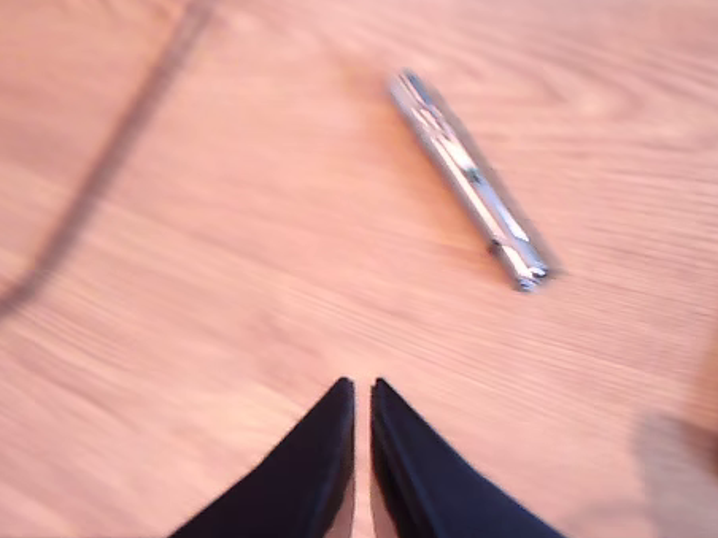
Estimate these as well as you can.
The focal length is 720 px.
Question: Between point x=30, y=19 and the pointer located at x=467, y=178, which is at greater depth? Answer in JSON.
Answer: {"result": "point x=30, y=19"}

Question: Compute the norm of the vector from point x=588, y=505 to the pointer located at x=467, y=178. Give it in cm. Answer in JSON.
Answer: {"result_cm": 13.4}

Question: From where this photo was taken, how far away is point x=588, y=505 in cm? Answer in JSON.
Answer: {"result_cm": 25.0}

